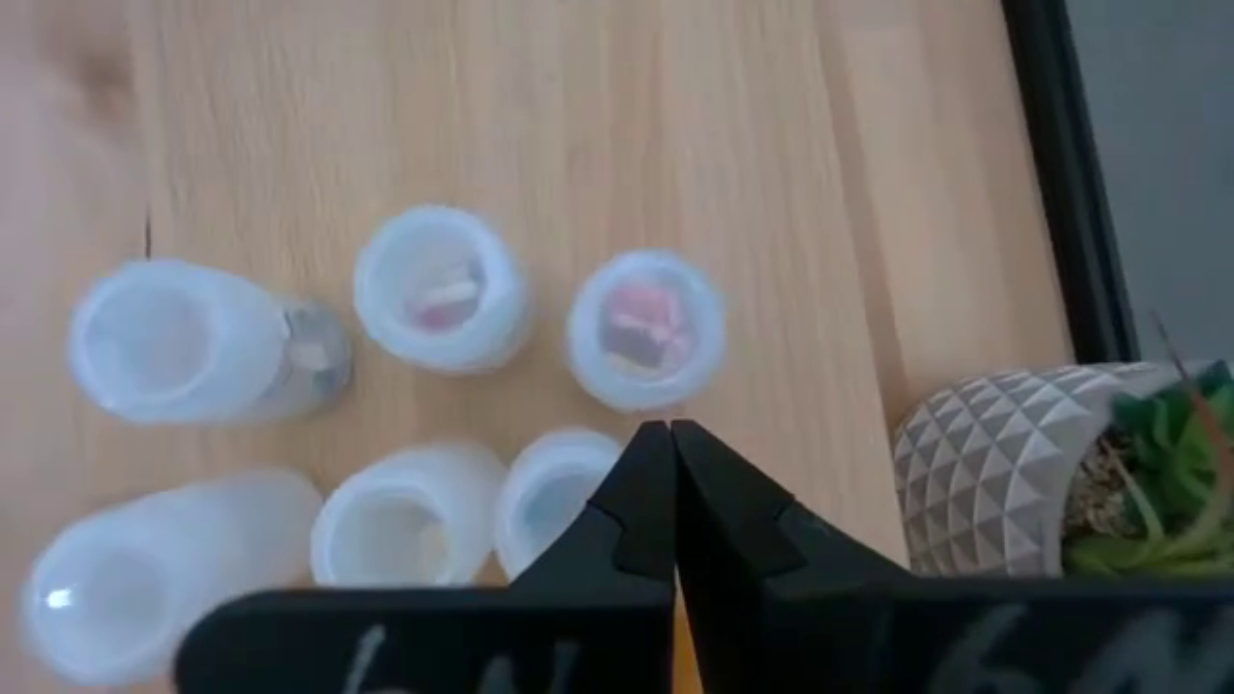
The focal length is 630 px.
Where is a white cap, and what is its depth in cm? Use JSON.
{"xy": [444, 307], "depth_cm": 12.4}
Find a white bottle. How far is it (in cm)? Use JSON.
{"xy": [203, 542], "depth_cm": 12.1}
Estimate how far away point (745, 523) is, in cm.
7.0
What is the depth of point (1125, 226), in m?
0.331
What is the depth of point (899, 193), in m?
0.342
